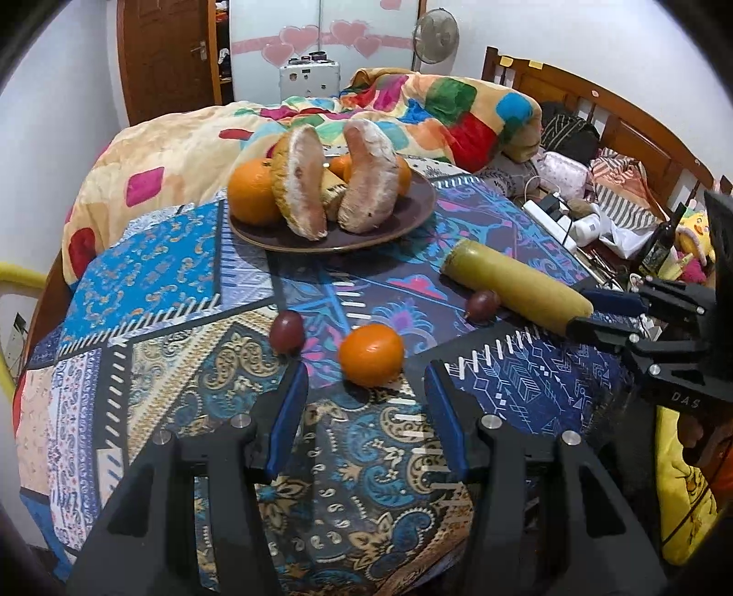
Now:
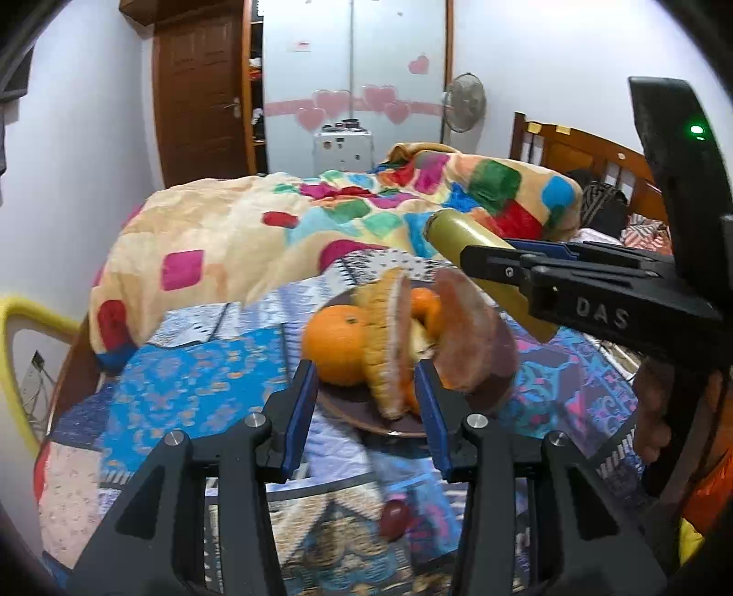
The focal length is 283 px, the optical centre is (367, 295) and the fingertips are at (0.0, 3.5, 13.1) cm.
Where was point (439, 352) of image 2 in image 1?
[347, 189]
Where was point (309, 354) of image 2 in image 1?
[231, 204]
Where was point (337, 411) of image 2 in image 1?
[250, 240]
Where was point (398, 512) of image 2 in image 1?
[289, 323]
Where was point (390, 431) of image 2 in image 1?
[296, 248]
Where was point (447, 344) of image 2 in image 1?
[354, 181]
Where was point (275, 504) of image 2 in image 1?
[184, 334]
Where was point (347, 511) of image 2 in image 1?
[246, 332]
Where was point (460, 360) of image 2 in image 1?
[365, 191]
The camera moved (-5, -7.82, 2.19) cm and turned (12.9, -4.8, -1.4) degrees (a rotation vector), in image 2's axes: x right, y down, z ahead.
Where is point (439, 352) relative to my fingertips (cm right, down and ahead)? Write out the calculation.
In image 1: (347, 189)
Lens distortion: too large to triangulate
Depth by eye ≈ 20.7 cm
Right of the camera ≈ 5.5 cm
Down from the camera ≈ 4.3 cm
From the fingertips = (right, down, depth) - fingertips = (5.5, 4.3, 20.7) - (0.0, 3.5, 13.1) = (5.5, 0.8, 7.6) cm
Between the fingers? no
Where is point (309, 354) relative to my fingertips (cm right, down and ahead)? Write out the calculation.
In image 1: (231, 204)
Lens distortion: too large to triangulate
Depth by eye ≈ 19.7 cm
Right of the camera ≈ -4.2 cm
Down from the camera ≈ 4.2 cm
From the fingertips = (right, down, depth) - fingertips = (-4.2, 4.2, 19.7) - (0.0, 3.5, 13.1) = (-4.2, 0.7, 6.6) cm
Between the fingers? no
